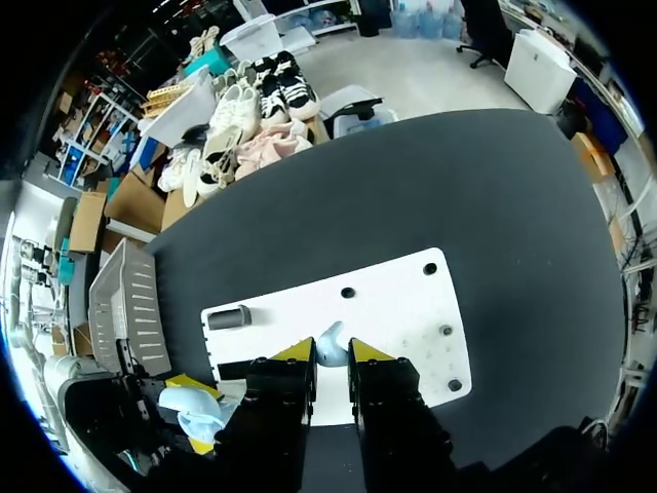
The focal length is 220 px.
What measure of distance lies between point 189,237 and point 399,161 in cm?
32.5

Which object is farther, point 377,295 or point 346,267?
point 346,267

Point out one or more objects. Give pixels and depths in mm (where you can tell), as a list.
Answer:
- board [400, 308]: 192 mm
- light-blue earbud [332, 338]

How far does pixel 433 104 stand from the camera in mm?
1082

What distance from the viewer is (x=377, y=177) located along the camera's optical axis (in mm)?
232

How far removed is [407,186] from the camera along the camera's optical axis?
22.2cm

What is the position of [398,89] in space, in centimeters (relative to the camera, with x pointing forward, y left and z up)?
(116.8, -47.6, 121.9)

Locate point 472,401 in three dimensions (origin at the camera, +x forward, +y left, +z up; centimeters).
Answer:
(15.9, -15.1, -15.5)

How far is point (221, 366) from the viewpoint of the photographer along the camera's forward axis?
19.8 centimetres

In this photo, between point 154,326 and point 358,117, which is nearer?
point 154,326

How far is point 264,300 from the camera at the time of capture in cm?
22.8

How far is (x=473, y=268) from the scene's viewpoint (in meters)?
0.188

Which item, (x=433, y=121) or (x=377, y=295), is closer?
(x=377, y=295)

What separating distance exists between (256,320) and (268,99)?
0.710 meters

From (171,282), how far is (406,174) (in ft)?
1.247

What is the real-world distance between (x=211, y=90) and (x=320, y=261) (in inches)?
41.82

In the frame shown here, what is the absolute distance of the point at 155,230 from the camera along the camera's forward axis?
114.1 centimetres

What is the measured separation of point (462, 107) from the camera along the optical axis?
1.029 m
